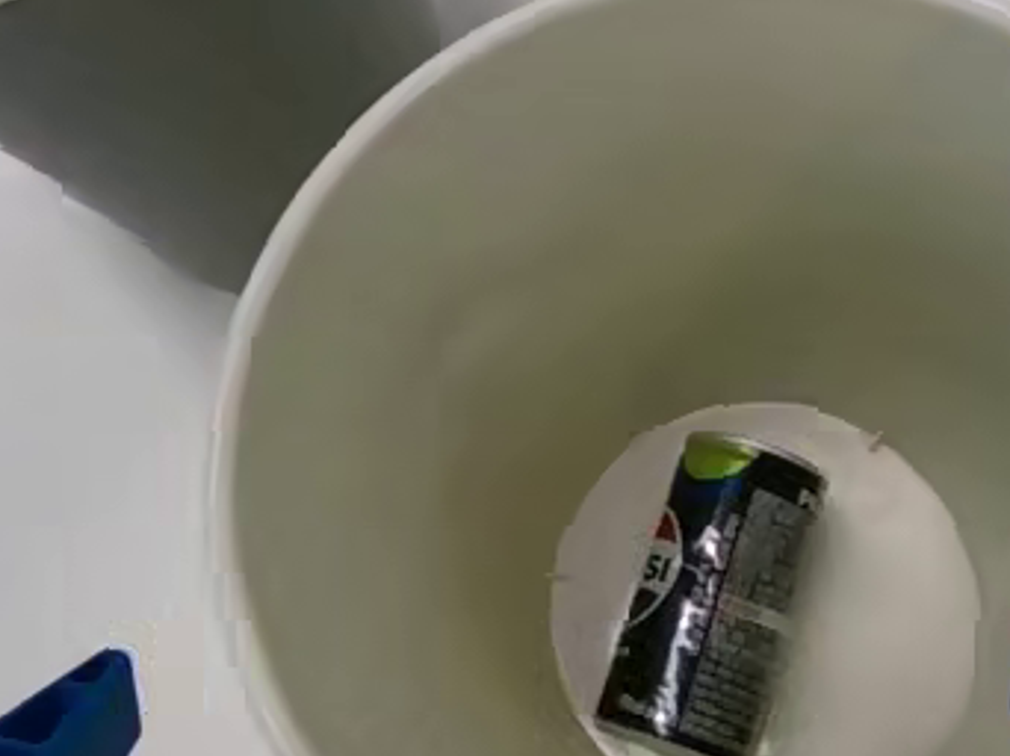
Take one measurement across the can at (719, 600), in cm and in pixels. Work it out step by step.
Real size ~ 9.8 cm
Endpoints: (670, 746), (769, 452)
Size in the image = sqrt((769 - 670)**2 + (746 - 452)**2) = 310 px
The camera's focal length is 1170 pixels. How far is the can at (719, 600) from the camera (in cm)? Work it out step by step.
Depth = focal length * real size / size in the image = 1170 * 9.8 / 310 = 37.0 cm
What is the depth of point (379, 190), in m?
0.265
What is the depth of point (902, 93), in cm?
26.9
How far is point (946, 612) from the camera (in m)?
0.405
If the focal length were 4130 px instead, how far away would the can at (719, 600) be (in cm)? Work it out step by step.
Depth = focal length * real size / size in the image = 4130 * 9.8 / 310 = 130.6 cm
